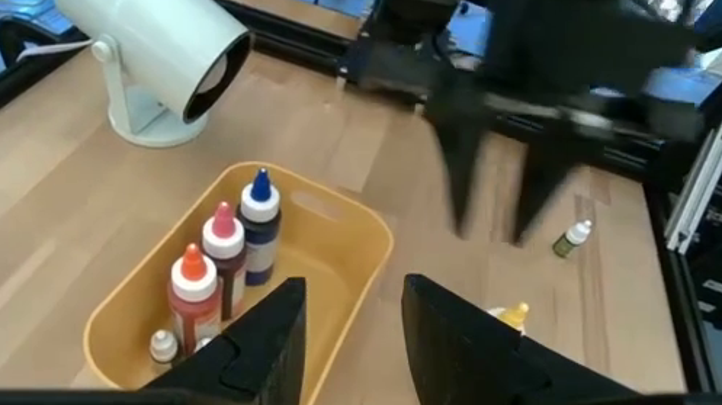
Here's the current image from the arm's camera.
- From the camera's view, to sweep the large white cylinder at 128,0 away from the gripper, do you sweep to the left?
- yes
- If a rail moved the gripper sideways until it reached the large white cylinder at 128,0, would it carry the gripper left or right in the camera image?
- left
